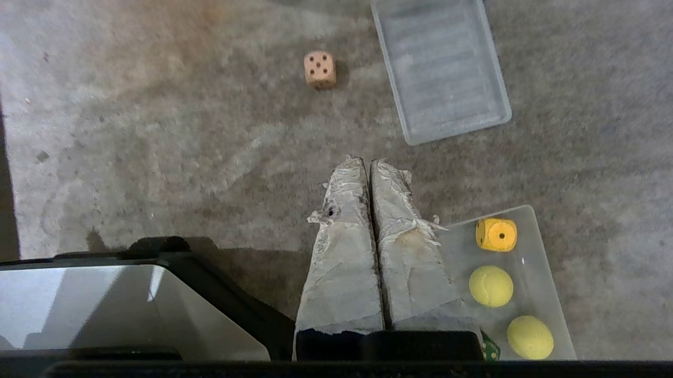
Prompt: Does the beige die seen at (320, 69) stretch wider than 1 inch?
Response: Yes

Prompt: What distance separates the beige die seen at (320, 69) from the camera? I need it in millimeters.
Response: About 559 millimeters

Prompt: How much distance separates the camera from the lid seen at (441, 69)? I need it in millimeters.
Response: About 589 millimeters

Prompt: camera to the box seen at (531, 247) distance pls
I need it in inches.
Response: About 20.9 inches

